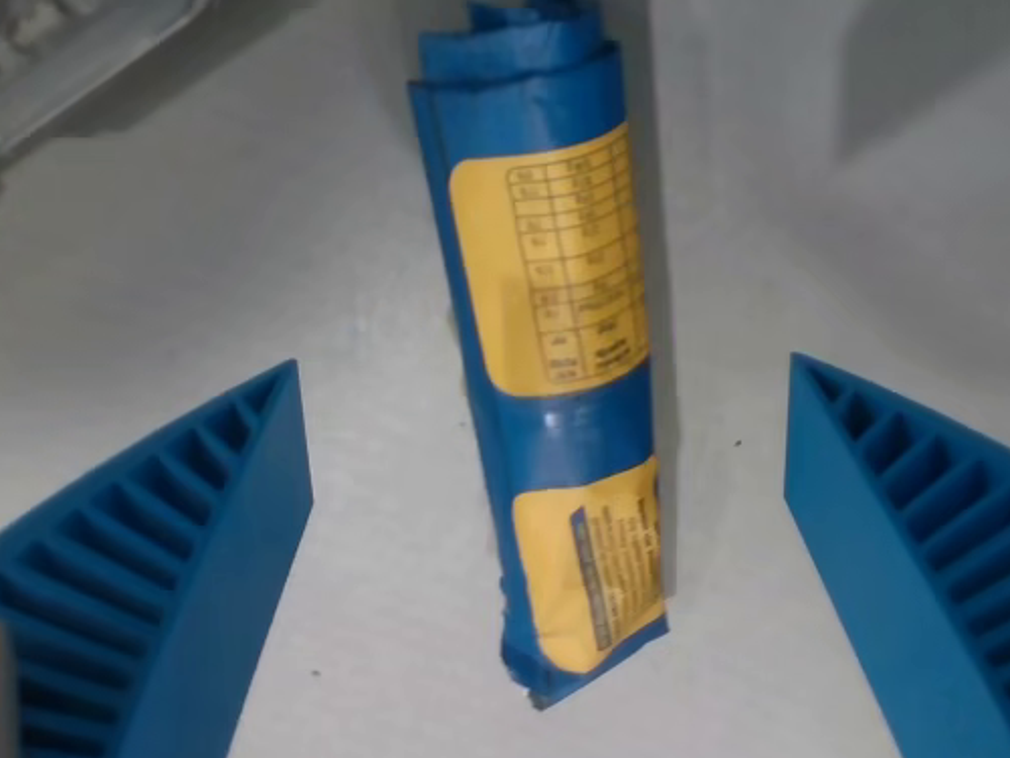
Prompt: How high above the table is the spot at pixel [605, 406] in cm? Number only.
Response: 2.7

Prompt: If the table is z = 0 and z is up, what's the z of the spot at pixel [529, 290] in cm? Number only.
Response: 2.8

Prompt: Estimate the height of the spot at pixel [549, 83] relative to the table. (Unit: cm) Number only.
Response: 2.8

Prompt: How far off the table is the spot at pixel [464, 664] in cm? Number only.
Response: 0.0

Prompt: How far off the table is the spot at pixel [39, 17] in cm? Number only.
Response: 1.6

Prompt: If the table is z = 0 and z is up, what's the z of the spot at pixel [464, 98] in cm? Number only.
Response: 2.4

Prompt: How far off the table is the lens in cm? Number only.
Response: 24.2

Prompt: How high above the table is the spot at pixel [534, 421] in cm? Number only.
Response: 2.7

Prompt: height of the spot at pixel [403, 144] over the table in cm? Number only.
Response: 0.0

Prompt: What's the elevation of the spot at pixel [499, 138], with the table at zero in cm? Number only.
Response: 2.6

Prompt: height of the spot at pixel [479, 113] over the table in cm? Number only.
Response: 2.5

